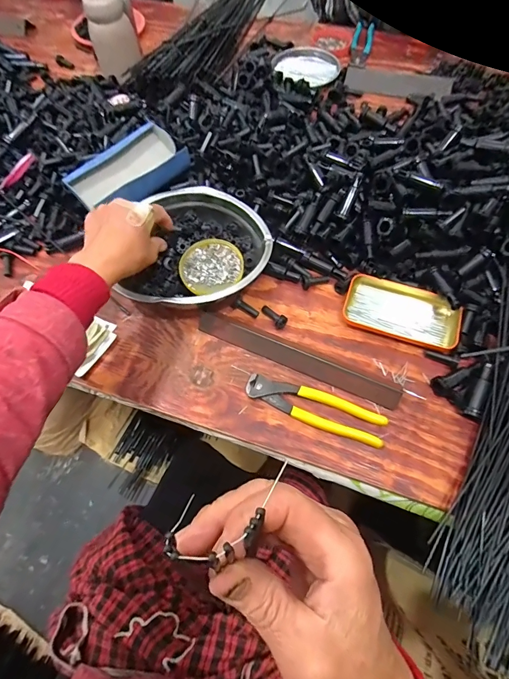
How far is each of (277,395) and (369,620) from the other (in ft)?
0.918

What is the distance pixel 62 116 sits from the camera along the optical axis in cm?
63.3

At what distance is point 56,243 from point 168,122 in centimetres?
27.4

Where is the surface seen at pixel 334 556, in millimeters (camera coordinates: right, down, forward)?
(38, 103, 174)

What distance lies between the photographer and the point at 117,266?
397mm

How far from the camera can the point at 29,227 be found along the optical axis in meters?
0.575

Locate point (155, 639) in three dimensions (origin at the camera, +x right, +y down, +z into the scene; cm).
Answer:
(-11.4, 34.8, 42.8)

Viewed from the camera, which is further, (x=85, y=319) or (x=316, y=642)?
(x=85, y=319)

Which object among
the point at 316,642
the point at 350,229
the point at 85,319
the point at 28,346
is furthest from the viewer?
the point at 350,229

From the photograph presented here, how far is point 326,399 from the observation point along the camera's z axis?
440 mm

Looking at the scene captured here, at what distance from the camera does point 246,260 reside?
50.0 cm

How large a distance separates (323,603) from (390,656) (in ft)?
0.167

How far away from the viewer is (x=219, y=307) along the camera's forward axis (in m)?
0.507

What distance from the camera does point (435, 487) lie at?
40.5cm

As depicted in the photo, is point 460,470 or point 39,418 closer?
point 39,418

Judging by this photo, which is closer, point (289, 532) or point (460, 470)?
point (289, 532)

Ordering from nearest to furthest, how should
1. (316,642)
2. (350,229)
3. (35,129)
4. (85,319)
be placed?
(316,642) < (85,319) < (350,229) < (35,129)

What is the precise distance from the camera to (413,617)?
67.7 cm

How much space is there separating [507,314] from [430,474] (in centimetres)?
23.0

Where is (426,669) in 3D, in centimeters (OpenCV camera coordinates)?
(32.1, 61.5, 68.8)

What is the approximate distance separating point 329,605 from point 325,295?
39.4cm

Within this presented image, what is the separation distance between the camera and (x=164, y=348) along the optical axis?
1.602 ft

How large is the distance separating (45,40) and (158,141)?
0.610 m
